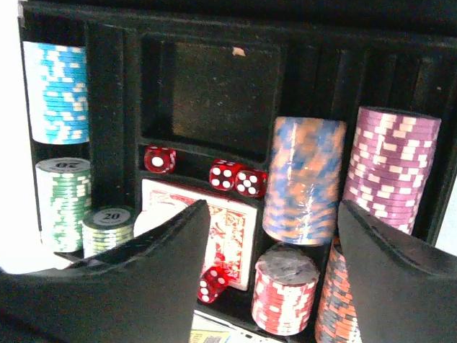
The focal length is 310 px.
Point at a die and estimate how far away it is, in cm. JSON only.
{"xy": [160, 156], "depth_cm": 21.6}
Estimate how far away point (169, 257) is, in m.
0.09
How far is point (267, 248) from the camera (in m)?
0.21
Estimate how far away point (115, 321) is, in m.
0.06
